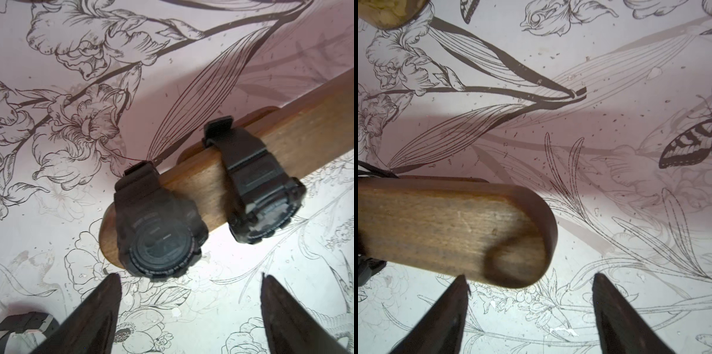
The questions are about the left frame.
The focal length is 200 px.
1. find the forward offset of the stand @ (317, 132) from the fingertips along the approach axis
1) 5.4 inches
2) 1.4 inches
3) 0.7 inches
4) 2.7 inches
4) 2.7 inches
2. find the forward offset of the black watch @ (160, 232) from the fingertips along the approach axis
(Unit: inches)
0.7 inches
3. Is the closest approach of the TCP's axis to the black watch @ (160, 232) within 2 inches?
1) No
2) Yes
2) Yes
